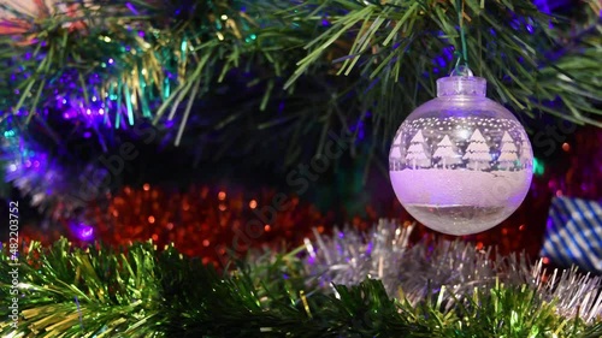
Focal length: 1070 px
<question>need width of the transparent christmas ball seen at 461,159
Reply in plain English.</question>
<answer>The width across the transparent christmas ball seen at 461,159 works out to 5.9cm.</answer>
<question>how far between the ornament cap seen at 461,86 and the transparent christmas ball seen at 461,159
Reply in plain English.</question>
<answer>The distance from the ornament cap seen at 461,86 to the transparent christmas ball seen at 461,159 is 3.5cm.</answer>
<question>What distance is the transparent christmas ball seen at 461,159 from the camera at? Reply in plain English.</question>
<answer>The range from the camera to the transparent christmas ball seen at 461,159 is 43.9cm.</answer>
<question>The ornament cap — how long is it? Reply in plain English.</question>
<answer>Judging from the image, the ornament cap is about 2.1cm long.</answer>
